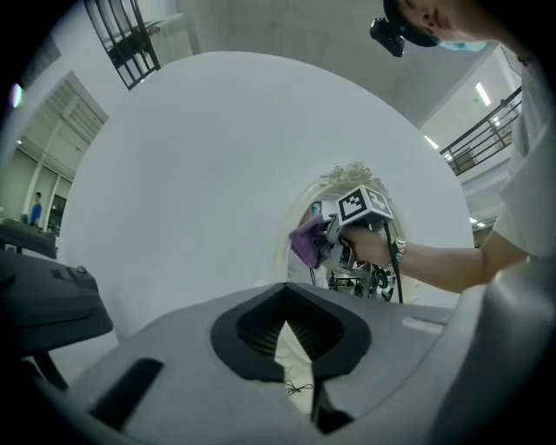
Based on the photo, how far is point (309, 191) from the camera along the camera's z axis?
15.33 inches

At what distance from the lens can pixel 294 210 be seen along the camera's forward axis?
371 mm

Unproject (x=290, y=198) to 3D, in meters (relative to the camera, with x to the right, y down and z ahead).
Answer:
(0.028, -0.066, 0.382)

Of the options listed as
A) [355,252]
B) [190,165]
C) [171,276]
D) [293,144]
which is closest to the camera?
[355,252]

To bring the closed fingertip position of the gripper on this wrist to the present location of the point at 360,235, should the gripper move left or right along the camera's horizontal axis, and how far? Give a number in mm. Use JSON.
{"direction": "right", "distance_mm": 136}

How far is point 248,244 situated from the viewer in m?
0.341

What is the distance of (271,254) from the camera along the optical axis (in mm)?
341

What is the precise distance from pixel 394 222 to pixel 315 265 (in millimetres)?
376

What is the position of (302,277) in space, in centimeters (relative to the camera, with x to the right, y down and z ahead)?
(6.5, 17.2, 37.6)

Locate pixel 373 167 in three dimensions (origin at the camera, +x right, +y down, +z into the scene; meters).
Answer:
(0.389, -0.225, 0.462)

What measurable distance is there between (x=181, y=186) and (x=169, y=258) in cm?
22.2

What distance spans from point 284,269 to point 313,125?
568mm

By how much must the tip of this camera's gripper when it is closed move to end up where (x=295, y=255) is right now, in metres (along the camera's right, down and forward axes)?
(0.035, 0.050, 0.268)

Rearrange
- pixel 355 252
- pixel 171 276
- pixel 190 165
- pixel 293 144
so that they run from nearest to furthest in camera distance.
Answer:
pixel 355 252 → pixel 171 276 → pixel 190 165 → pixel 293 144

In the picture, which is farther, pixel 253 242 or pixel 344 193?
pixel 344 193

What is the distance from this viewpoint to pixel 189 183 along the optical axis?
1.170 feet

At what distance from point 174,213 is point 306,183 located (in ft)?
1.357

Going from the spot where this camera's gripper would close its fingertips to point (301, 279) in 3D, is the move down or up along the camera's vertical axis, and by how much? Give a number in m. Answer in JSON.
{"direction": "down", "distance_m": 0.124}

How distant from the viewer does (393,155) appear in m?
0.517

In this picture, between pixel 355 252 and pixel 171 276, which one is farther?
pixel 171 276

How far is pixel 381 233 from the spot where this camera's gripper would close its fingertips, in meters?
0.200

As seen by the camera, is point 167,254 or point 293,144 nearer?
point 167,254

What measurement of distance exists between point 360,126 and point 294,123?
372 mm

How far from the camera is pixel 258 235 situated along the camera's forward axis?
1.147 feet

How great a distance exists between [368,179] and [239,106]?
2.061 feet

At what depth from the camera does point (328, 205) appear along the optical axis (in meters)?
0.419

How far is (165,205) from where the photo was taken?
329 mm
